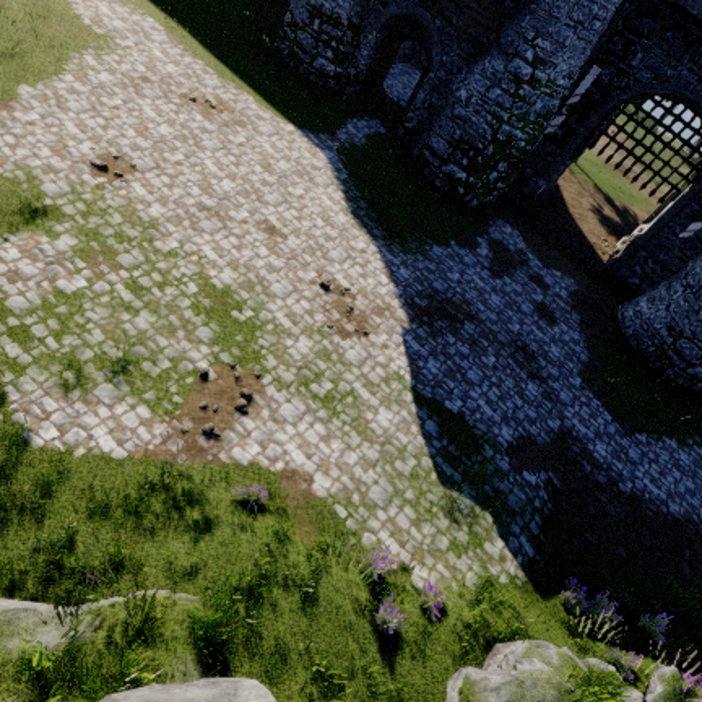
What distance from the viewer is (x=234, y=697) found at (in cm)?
574

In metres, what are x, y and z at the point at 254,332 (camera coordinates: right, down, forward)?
(-2.45, -0.42, 13.03)

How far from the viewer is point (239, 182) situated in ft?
54.3

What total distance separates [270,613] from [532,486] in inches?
318

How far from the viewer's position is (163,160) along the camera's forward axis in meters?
15.7

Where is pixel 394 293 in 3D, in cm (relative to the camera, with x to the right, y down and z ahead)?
(130, -172, 1641)

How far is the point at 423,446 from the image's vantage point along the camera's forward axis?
1302 cm

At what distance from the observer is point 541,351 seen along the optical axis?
18.4 metres

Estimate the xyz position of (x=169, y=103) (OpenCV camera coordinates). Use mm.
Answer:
(-6033, -8116, 17612)

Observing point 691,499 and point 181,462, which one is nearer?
point 181,462

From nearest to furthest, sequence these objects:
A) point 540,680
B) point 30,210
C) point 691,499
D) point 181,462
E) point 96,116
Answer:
point 540,680 < point 181,462 < point 30,210 < point 96,116 < point 691,499

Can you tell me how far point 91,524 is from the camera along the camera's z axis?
8721mm

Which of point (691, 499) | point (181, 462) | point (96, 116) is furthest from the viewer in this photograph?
point (691, 499)

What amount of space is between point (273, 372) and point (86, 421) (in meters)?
4.29

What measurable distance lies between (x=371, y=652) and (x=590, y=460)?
10051mm

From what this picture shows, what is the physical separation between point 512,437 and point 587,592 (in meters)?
4.24

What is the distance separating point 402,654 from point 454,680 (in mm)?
1207

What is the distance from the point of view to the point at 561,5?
60.8 feet

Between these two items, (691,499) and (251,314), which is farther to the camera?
(691,499)

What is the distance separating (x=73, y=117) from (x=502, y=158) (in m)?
15.4

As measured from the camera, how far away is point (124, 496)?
9.23 metres

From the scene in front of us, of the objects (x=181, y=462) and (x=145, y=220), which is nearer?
(x=181, y=462)

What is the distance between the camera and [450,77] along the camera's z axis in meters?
21.6
